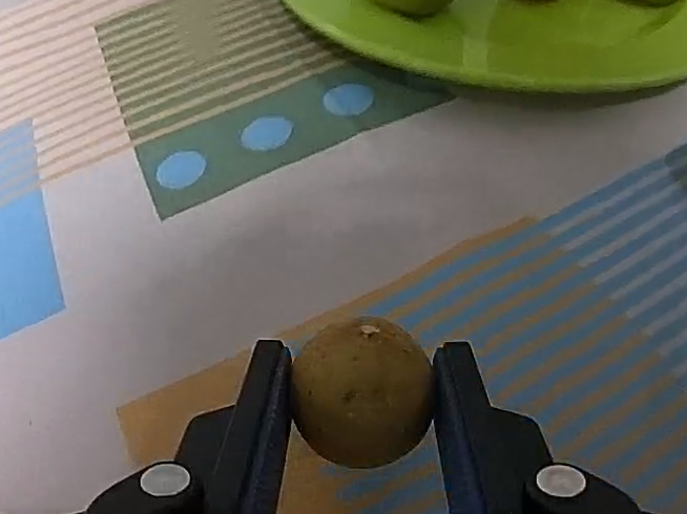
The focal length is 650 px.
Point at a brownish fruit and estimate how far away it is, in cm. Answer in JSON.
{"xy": [359, 376], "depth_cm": 10.1}
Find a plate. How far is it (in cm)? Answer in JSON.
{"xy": [587, 40], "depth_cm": 23.4}
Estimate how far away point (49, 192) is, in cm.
20.5
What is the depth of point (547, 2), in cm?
25.4
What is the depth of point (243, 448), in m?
0.083
